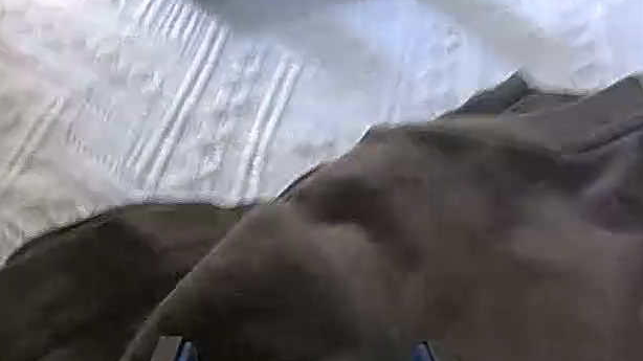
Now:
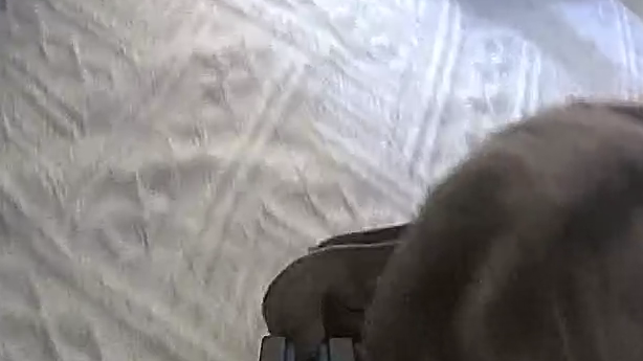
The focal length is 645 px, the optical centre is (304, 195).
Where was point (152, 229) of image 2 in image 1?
out of view
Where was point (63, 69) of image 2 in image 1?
out of view
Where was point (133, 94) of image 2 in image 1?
out of view
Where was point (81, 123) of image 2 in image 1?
out of view
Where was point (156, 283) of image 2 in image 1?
out of view
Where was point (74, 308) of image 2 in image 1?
out of view
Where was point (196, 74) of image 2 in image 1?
out of view
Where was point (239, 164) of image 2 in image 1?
out of view
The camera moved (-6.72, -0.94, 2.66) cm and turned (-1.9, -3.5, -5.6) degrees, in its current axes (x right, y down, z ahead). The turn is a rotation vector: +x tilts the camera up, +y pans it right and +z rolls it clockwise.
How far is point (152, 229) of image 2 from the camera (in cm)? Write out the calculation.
In image 1: out of view, so can't triangulate
Depth ≈ 14.8 cm
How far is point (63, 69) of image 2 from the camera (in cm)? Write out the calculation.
In image 1: out of view, so can't triangulate
Depth ≈ 17.2 cm
